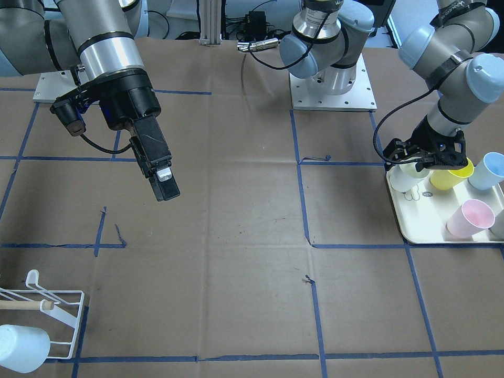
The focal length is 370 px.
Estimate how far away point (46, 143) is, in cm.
98.2
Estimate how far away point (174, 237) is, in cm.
86.1
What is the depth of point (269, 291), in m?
0.807
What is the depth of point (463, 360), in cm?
76.0
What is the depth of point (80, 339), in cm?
74.0
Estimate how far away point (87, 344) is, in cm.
73.6
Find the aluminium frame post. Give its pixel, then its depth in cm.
(210, 10), 109.0 cm
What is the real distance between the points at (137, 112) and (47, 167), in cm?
59.6
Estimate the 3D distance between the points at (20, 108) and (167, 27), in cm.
148.6
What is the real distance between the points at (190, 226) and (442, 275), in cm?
59.9
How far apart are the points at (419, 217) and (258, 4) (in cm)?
197.7
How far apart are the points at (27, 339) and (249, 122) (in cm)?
73.1
